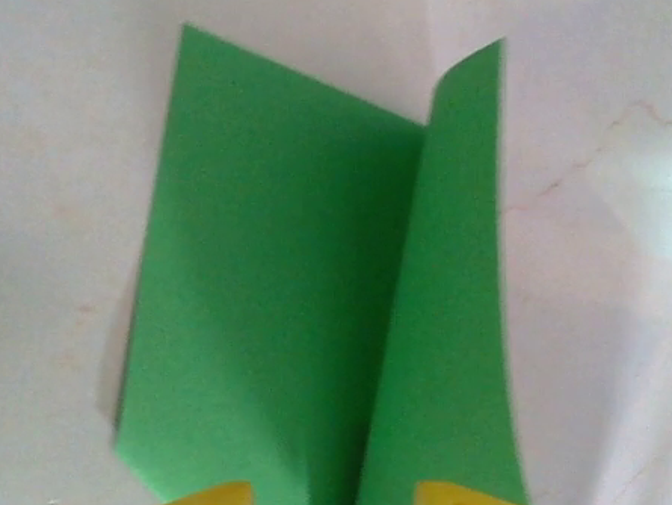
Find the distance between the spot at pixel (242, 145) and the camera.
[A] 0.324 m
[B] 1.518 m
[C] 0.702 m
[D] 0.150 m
[D] 0.150 m
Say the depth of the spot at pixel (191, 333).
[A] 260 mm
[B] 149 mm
[B] 149 mm
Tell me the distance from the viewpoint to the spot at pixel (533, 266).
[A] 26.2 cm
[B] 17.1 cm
[A] 26.2 cm
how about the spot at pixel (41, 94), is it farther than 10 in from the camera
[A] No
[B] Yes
[A] No
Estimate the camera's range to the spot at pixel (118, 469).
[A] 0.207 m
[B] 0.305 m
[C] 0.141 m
[C] 0.141 m
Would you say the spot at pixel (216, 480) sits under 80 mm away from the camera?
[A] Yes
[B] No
[B] No
